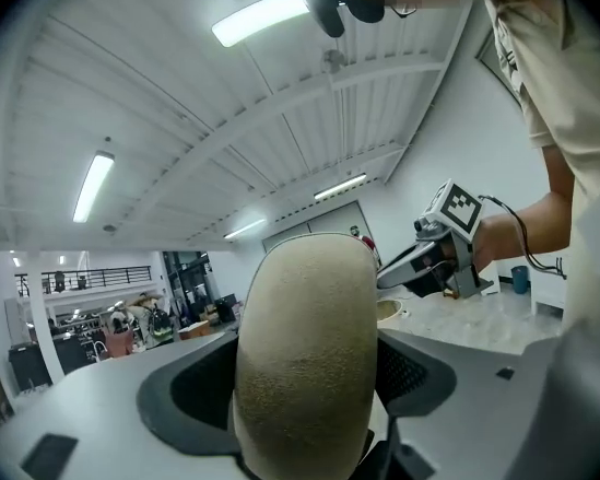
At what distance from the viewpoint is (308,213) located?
5229 millimetres

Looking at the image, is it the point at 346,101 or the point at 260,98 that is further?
the point at 346,101

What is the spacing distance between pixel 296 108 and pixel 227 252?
5253 millimetres

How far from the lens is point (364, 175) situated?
327.4 centimetres

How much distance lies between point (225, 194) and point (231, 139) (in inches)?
59.40

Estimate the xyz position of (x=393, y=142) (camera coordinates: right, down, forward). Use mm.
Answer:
(1933, -2045, 2899)

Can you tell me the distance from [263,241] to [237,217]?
1.759 metres

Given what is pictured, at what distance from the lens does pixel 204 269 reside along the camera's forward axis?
601.6cm

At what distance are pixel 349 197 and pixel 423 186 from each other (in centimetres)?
225.0

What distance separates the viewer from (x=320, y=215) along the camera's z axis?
5203 mm

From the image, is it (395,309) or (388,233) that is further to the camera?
(388,233)

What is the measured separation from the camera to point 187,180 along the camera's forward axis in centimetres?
213.2

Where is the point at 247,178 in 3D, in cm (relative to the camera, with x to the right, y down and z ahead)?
(-90.9, -107.2, 272.8)

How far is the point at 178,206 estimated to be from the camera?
2592 mm

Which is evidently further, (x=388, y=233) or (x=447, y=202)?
(x=388, y=233)

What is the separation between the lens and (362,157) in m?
3.085

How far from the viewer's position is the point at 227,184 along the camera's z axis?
2652 millimetres
